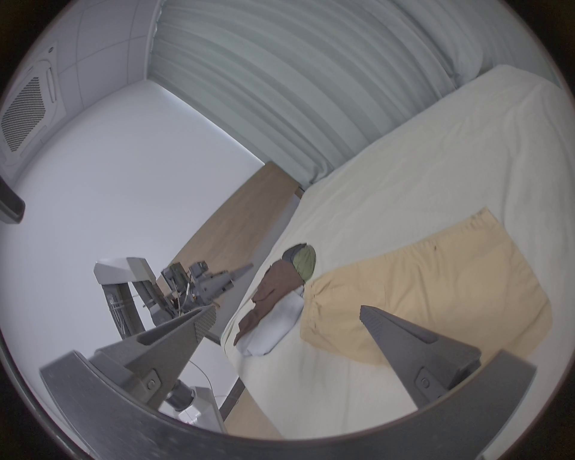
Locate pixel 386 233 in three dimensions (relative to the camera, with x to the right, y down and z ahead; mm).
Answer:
(275, 8, 384)

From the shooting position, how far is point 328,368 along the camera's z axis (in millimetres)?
255

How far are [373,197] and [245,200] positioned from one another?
3.050ft

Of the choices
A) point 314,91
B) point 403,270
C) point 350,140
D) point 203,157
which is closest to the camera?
point 403,270

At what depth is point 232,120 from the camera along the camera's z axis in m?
1.214

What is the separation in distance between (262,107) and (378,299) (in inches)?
57.92

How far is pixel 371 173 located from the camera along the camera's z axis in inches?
26.63

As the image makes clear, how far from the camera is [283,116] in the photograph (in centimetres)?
107.3

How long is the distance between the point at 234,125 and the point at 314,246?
134.4 cm

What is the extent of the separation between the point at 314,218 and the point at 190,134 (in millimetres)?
1381

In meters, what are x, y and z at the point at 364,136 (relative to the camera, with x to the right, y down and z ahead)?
(0.568, -0.693, 0.963)

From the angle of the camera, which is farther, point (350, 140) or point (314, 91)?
point (350, 140)

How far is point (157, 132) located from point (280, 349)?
180.8 cm

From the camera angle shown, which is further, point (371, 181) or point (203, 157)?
point (203, 157)

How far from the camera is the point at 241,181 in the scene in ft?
4.263

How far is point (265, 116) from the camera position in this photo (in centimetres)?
112.7

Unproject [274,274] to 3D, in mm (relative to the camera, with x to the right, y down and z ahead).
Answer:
(-56, 193, 669)

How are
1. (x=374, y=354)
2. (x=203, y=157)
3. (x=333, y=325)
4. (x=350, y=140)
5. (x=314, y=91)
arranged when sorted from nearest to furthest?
(x=374, y=354) → (x=333, y=325) → (x=314, y=91) → (x=350, y=140) → (x=203, y=157)

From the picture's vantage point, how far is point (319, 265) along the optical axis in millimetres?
553

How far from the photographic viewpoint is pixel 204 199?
3.567 ft

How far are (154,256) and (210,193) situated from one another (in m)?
0.612

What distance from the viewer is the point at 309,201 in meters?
1.158

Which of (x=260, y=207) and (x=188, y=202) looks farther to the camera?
(x=260, y=207)
